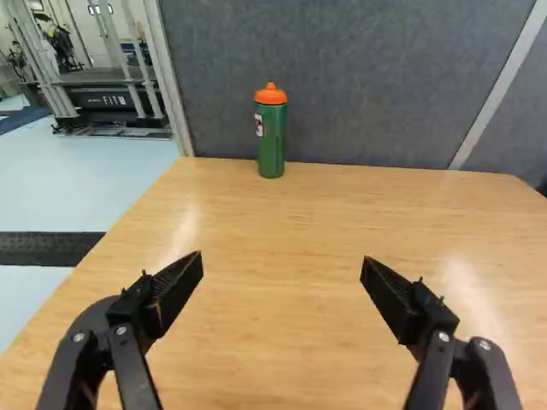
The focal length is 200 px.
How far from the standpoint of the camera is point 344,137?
0.61m

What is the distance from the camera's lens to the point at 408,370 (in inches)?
9.51

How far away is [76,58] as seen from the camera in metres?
4.87

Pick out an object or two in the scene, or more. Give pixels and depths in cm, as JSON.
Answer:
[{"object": "green bottle", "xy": [270, 141], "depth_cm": 49.4}, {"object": "grey partition", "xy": [359, 85], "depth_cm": 52.3}]

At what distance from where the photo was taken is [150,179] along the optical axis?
1.81 meters

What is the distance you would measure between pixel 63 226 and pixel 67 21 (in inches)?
272.67

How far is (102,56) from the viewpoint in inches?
190.99

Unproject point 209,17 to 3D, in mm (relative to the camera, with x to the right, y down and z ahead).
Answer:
(-160, -439, 450)

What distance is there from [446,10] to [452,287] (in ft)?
1.88

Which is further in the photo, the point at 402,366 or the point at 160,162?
the point at 160,162

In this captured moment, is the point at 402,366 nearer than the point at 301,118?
Yes

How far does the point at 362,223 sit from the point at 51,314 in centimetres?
53.3

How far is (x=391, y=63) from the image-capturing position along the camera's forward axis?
48.9 centimetres

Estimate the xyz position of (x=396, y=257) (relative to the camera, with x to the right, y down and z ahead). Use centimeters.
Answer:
(21.0, 8.2, 37.1)

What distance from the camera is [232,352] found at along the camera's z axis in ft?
0.83

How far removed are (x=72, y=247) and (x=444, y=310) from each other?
5.782ft

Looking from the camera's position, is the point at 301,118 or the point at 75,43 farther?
the point at 75,43

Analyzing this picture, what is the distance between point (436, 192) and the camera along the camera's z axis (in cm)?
53.6
